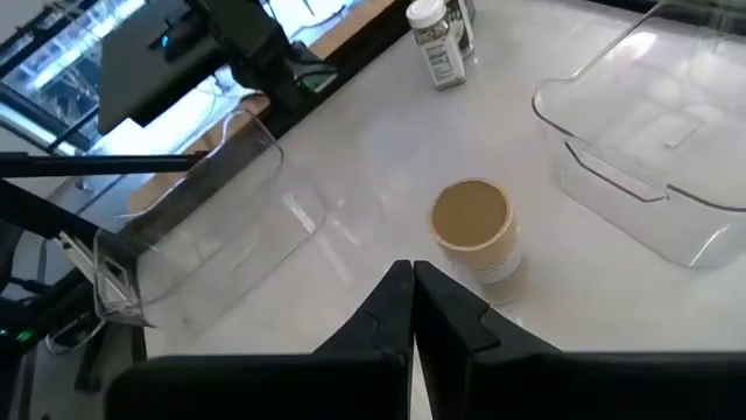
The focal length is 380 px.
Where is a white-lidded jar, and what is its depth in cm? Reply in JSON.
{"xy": [426, 28], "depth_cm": 43.6}
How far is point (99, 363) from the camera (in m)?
1.680
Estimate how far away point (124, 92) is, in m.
0.857
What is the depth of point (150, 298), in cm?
52.8
